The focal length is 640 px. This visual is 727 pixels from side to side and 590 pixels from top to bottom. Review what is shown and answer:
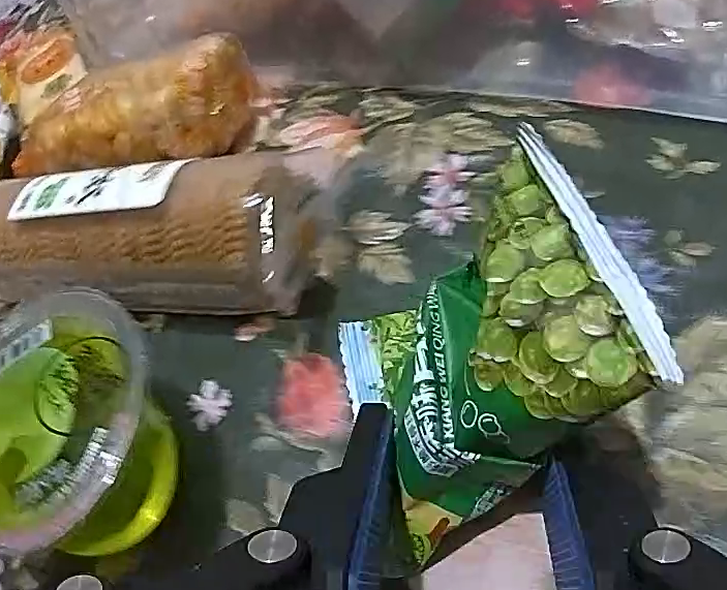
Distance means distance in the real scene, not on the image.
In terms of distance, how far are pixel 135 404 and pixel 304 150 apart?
10.5 centimetres

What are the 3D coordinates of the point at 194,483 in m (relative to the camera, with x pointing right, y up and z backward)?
(-0.038, -0.041, -0.133)

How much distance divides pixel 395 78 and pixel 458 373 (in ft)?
0.42

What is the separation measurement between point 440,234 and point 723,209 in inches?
2.86

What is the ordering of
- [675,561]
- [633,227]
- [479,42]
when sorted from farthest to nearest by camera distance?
[479,42] → [633,227] → [675,561]

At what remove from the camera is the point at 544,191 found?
106 mm

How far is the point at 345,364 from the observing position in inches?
5.41

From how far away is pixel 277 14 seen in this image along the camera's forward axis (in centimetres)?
19.2

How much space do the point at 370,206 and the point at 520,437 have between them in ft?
0.29

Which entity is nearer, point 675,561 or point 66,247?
point 675,561

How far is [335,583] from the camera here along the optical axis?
0.247 ft

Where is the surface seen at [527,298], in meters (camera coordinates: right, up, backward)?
(0.025, -0.001, -0.095)

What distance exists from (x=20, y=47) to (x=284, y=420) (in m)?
0.33

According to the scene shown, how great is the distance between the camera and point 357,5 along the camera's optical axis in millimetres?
179

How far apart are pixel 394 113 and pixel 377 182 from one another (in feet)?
0.11

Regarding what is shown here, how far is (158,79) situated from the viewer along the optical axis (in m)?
0.18

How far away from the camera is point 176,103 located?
0.17 metres

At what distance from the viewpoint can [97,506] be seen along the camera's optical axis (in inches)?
4.02

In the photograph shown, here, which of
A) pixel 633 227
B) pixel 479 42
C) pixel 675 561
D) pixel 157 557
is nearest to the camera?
pixel 675 561

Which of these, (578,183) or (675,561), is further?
(578,183)

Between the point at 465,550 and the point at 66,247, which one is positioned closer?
the point at 465,550

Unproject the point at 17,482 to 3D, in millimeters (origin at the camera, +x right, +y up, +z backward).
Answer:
(-65, -34, -103)

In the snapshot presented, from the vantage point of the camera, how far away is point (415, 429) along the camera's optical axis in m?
0.11
